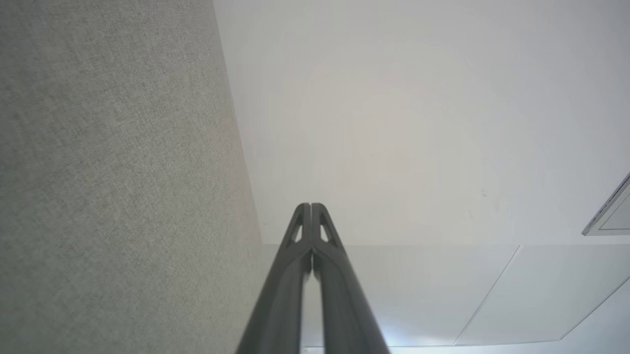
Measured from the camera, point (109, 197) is 14 centimeters away.
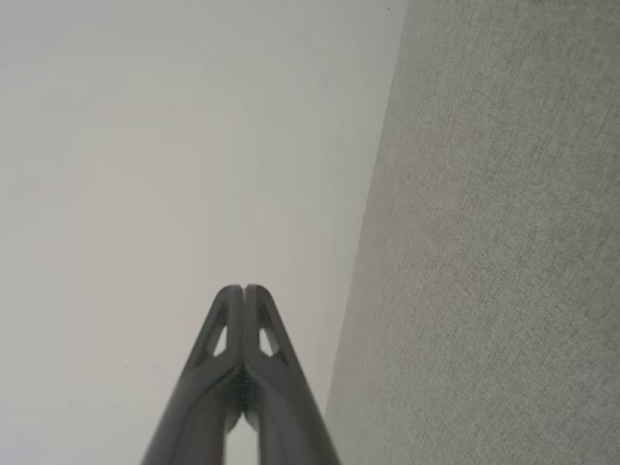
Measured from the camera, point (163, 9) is 51 centimeters away.
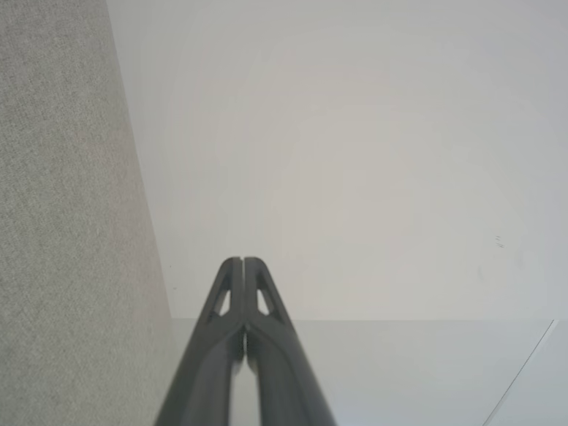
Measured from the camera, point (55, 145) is 21 centimeters away.
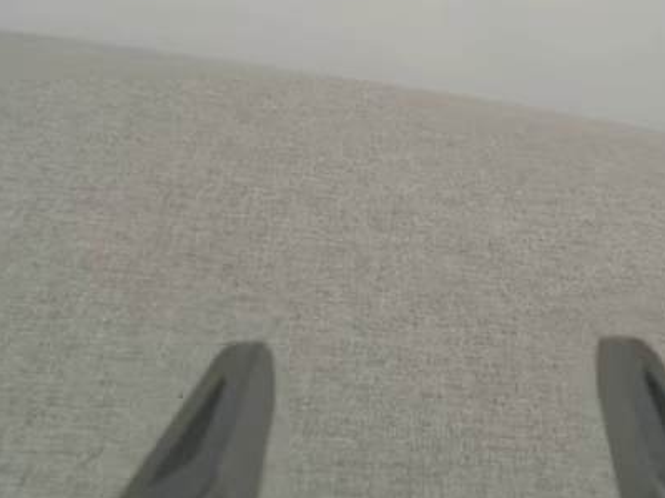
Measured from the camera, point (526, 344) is 25 centimeters away.
